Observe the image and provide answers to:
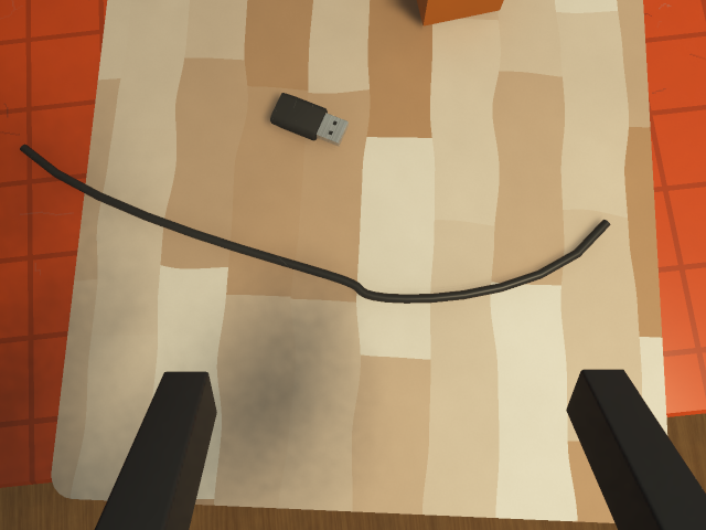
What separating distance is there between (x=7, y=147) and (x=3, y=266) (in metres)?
0.06

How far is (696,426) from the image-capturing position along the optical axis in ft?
3.24

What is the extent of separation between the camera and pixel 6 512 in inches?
39.15

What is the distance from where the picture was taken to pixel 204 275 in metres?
0.25

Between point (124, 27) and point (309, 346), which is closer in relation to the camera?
point (309, 346)

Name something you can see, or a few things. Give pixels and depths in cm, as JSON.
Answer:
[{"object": "plug", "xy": [308, 119], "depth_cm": 25.1}]

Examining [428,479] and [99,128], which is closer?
[428,479]

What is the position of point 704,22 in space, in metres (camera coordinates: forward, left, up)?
(0.264, -0.176, 0.122)

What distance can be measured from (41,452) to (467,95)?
261 mm

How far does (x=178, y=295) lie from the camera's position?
24.7cm

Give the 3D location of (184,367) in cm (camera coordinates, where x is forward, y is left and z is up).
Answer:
(24.2, 7.7, -4.7)

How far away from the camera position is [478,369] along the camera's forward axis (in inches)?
9.39

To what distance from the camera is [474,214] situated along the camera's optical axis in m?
0.25

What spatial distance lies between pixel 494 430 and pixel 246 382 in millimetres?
114

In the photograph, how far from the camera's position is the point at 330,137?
0.823 feet

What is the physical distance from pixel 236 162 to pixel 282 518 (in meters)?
0.90

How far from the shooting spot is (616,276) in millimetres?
243
